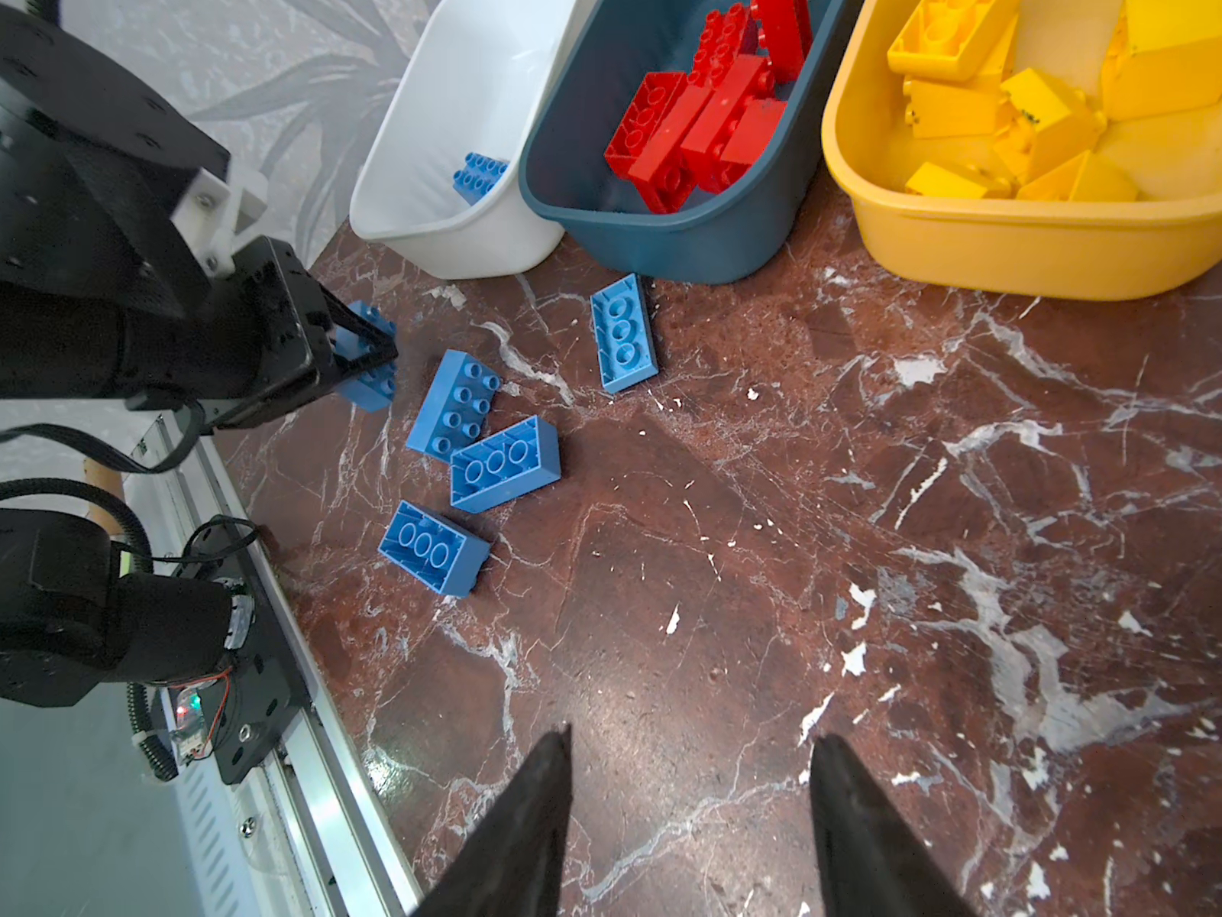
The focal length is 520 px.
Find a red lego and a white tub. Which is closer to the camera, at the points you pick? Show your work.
Red lego: at (654, 100), depth ≈ 34.0 cm
White tub: at (491, 49), depth ≈ 44.7 cm
Depths: 34.0 < 44.7
Closer: red lego
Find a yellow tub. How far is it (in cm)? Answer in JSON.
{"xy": [1214, 163], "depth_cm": 21.0}
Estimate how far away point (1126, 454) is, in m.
0.20
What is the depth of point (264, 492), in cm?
42.3
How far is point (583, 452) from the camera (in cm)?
30.1
